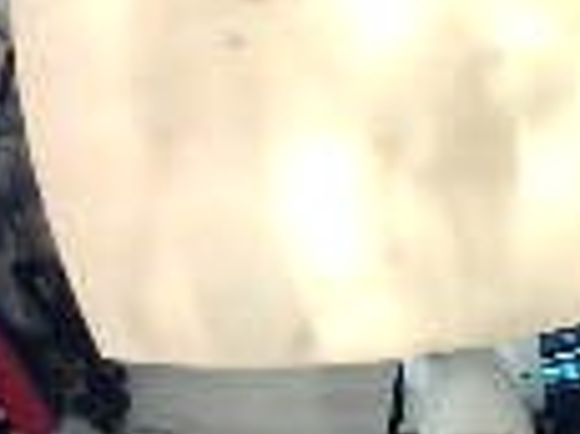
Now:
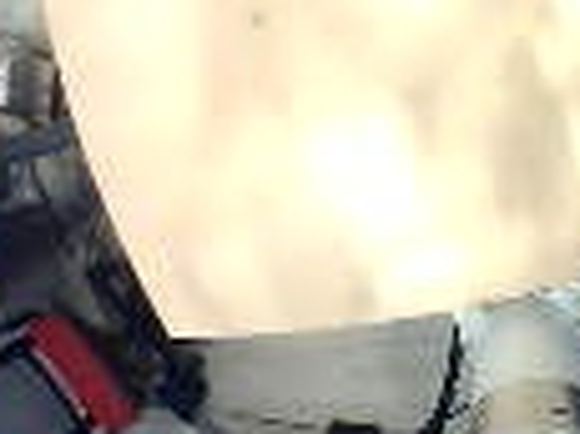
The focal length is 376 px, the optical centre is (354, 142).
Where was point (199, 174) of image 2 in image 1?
[149, 193]
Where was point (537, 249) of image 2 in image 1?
[479, 305]
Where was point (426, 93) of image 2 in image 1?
[399, 142]
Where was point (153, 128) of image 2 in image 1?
[106, 138]
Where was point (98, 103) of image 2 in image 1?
[57, 100]
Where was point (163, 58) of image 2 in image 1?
[127, 65]
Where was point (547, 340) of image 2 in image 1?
[497, 395]
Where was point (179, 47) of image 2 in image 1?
[145, 57]
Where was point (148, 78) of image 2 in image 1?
[107, 84]
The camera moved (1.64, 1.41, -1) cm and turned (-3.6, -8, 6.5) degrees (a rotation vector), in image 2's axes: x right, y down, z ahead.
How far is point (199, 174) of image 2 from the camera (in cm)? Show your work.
Same point in image 1: (149, 193)
Lens distortion: too large to triangulate
Depth ~ 35.6 cm
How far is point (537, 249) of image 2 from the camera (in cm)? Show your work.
Same point in image 1: (479, 305)
Lens distortion: too large to triangulate
Depth ~ 27.9 cm
